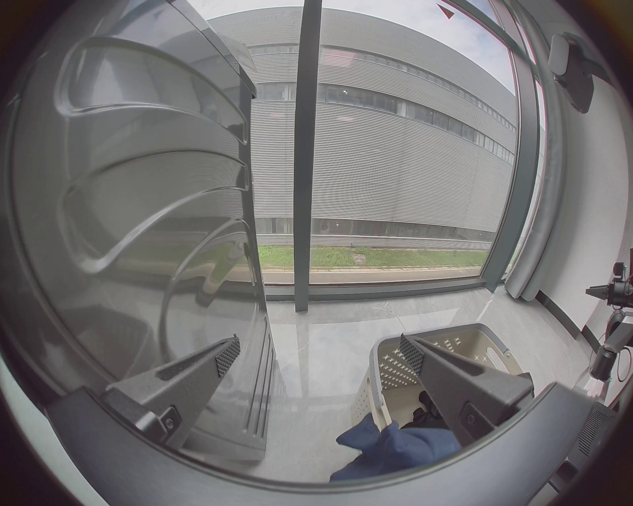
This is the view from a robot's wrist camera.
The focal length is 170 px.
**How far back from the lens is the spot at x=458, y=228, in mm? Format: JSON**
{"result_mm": 881}

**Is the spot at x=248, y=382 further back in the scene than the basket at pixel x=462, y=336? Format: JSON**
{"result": false}

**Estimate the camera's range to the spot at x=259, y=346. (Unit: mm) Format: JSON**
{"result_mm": 378}

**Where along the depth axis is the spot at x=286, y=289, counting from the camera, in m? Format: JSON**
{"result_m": 0.929}

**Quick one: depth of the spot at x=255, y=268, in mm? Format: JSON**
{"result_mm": 367}

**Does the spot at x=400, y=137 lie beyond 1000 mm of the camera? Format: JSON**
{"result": false}

